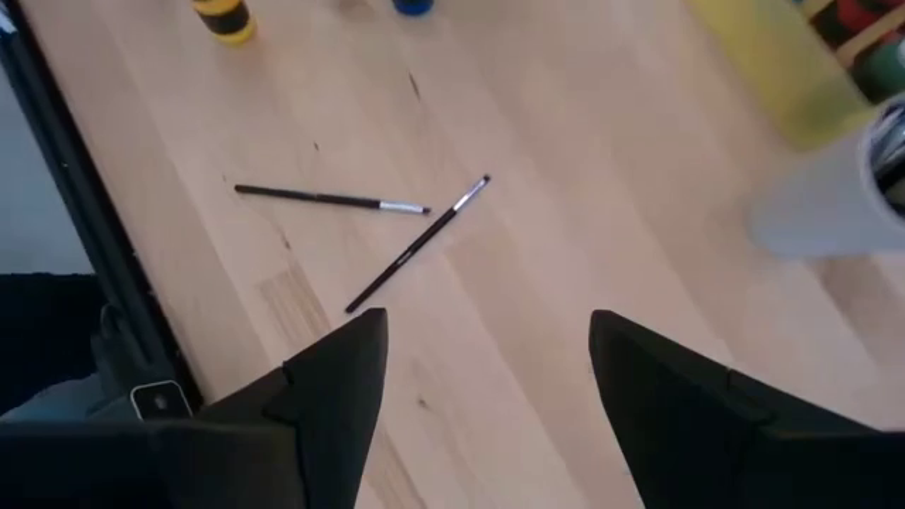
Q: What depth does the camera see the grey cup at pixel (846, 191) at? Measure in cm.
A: about 25.1 cm
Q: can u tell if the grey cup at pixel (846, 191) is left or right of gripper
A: right
